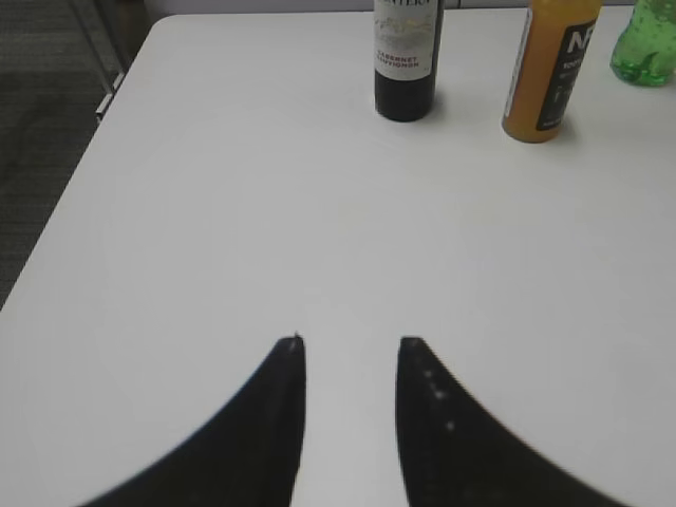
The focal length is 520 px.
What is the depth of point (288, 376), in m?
0.10
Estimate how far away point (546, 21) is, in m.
0.42
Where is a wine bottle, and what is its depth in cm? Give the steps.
Location: (407, 58)
Endpoints: (374, 61), (436, 61)
Apparent size = 436 - 374 = 62 px
Real size ≈ 5.9 cm
Depth = focal length × real size / apparent size = 520 × 5.9 / 62 = 49.5 cm
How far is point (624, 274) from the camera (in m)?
0.40
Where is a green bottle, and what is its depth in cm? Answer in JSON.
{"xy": [644, 41], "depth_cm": 51.5}
